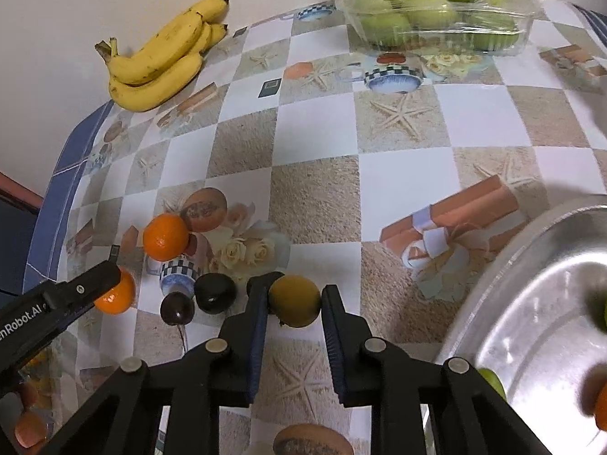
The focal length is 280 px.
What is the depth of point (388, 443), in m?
0.04
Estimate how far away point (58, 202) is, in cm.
40.9
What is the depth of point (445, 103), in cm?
17.2
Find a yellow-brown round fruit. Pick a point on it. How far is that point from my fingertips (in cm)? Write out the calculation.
Where the fingertips would meet: at (293, 298), depth ≈ 12.9 cm
Yellow-brown round fruit: at (295, 301), depth ≈ 12.3 cm
Ahead = object depth - fingertip depth = 12.3 - 12.9 = -0.6 cm
Right of the fingertips ≈ 0.1 cm
Down from the fingertips ≈ 0.0 cm
Total distance = sqrt(ahead^2 + right^2 + down^2) = sqrt((-0.6)^2 + 0.1^2 + 0.0^2) = 0.6 cm
